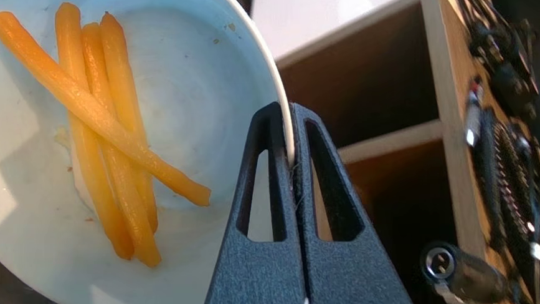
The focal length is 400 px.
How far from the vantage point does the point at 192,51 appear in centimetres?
14.7

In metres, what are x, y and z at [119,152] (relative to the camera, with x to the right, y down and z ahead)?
(-0.055, 0.000, 0.145)

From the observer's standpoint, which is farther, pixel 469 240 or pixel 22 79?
pixel 469 240

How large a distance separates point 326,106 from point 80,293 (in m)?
0.55

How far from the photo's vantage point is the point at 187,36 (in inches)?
5.69

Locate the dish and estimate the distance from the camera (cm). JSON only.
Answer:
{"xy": [9, 198], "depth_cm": 14.4}

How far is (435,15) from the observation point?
1.339 ft

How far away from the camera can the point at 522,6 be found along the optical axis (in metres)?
0.79

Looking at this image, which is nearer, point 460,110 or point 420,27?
point 460,110

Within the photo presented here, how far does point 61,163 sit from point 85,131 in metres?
0.03

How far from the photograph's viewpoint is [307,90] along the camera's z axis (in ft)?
2.08

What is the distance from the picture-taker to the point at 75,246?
5.96 inches

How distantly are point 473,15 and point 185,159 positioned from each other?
0.45 m

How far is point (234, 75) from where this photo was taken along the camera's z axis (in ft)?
0.47

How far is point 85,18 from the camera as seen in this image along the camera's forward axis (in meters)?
0.14

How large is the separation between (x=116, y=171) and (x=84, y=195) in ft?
0.09

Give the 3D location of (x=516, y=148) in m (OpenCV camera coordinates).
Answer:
(0.228, -0.003, 0.380)

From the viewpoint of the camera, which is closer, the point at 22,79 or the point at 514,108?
the point at 22,79

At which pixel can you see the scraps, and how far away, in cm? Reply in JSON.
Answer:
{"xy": [102, 123], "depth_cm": 13.7}
